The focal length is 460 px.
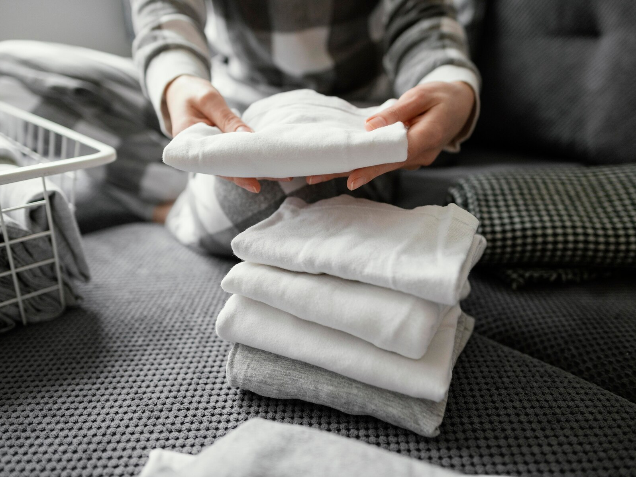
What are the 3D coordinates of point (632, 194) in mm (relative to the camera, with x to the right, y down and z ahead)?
(451, -63, 660)

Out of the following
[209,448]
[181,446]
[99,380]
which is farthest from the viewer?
[99,380]

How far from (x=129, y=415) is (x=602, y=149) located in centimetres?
90

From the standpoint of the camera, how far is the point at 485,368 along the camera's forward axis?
19.7 inches

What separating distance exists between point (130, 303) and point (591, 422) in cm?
56

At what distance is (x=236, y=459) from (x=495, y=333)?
378 mm

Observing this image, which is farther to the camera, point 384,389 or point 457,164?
point 457,164

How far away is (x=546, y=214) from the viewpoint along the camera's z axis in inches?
25.1

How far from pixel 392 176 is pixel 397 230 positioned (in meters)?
0.31

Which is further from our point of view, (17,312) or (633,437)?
(17,312)

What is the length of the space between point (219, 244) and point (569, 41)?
0.78 meters

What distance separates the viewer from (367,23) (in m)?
0.86

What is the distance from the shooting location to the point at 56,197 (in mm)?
570

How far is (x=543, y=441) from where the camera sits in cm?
42

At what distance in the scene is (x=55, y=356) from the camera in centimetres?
54

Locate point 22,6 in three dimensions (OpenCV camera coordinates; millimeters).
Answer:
(-703, -552, 1111)

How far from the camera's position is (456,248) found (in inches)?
16.4

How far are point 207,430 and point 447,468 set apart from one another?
8.7 inches

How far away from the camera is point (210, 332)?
568 millimetres

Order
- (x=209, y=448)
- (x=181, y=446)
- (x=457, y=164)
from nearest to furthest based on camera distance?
(x=209, y=448) → (x=181, y=446) → (x=457, y=164)

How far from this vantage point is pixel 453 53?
70 centimetres

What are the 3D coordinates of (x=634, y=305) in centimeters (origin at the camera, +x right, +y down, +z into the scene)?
(42, 9, 60)
